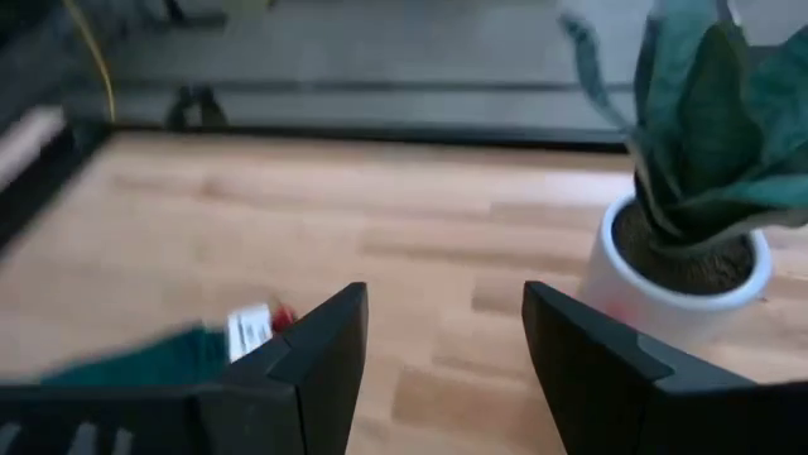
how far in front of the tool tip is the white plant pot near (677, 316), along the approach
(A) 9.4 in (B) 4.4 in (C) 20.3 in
(B) 4.4 in

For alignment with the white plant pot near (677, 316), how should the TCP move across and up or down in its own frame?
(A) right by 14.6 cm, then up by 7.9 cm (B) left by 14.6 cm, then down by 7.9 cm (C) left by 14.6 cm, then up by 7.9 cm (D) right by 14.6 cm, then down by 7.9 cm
(D) right by 14.6 cm, then down by 7.9 cm

